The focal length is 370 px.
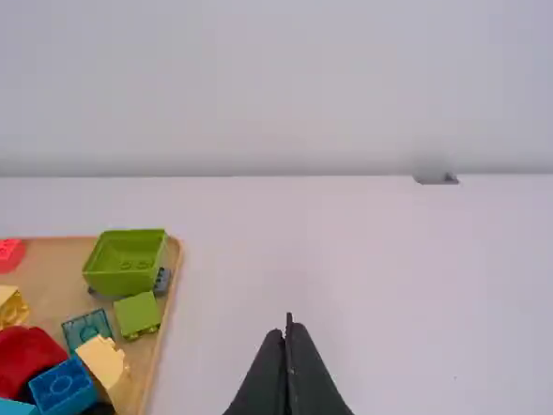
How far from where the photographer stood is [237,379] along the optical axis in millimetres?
285

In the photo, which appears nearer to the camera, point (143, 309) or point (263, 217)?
point (143, 309)

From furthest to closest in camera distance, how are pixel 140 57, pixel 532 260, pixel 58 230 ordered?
pixel 140 57
pixel 58 230
pixel 532 260

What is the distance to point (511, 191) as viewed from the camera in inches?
20.78

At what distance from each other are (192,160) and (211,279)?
0.860 ft

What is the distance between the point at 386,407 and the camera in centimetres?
26.4

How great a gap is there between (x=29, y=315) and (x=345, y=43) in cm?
48.0

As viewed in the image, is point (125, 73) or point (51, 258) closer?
point (51, 258)

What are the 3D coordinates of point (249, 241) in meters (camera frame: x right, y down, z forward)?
(-0.032, 0.040, 0.432)

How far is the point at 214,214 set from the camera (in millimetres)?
479

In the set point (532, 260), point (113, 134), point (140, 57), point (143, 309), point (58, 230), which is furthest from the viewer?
point (113, 134)

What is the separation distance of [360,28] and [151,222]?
1.222 ft

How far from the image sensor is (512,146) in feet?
1.899

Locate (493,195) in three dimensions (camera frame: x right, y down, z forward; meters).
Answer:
(0.312, -0.017, 0.518)

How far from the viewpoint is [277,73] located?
517 mm

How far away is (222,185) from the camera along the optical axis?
54.4 cm

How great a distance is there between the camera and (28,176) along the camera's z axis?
589 mm

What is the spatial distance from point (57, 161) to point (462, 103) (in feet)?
2.063

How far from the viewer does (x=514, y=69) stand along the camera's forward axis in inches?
20.35

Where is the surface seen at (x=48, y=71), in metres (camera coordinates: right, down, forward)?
(-0.315, -0.187, 0.511)

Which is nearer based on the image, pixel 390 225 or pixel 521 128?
pixel 390 225

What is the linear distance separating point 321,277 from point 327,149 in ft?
0.850

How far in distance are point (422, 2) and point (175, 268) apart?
0.451 m
